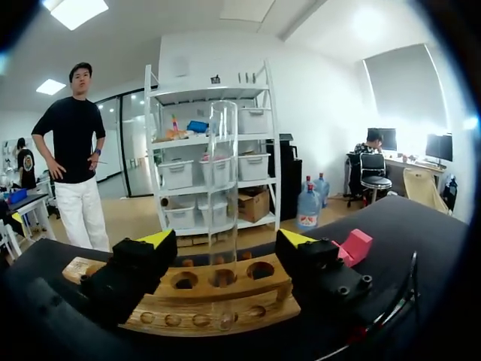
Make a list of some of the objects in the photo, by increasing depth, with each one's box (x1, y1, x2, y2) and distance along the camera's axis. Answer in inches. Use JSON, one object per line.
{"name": "pink block", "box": [331, 241, 354, 267], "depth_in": 5.8}
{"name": "white metal shelving unit", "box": [144, 60, 281, 236], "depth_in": 50.5}
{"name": "white plastic storage bin", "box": [158, 160, 194, 190], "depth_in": 50.8}
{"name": "white plastic storage bin", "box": [238, 108, 269, 134], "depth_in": 52.0}
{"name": "white plastic storage bin", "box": [238, 153, 270, 181], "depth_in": 54.2}
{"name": "white plastic storage bin", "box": [164, 196, 195, 229], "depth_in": 54.8}
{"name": "large blue water bottle", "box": [297, 184, 322, 231], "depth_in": 55.8}
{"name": "brown cardboard box", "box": [238, 187, 270, 223], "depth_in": 56.3}
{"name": "black office chair", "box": [346, 153, 364, 208], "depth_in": 59.2}
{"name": "large blue water bottle", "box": [313, 172, 330, 208], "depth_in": 71.1}

